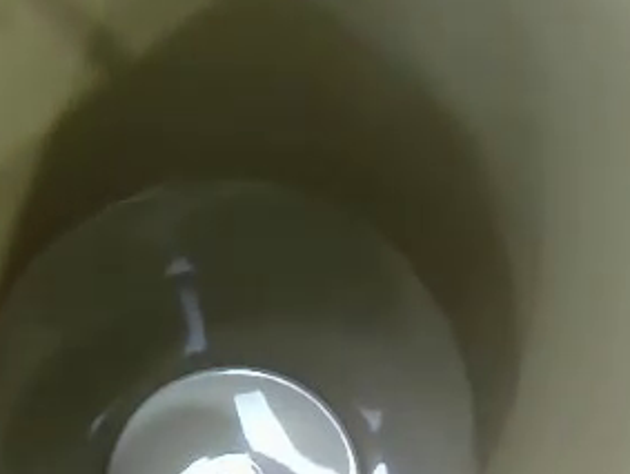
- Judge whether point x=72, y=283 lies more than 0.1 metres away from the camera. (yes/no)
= yes
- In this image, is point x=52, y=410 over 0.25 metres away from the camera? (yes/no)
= no
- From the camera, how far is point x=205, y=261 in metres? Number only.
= 0.159
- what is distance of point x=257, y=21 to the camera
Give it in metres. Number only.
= 0.127
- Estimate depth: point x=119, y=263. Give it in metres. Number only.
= 0.155
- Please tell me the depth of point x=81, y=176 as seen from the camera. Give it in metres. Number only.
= 0.145
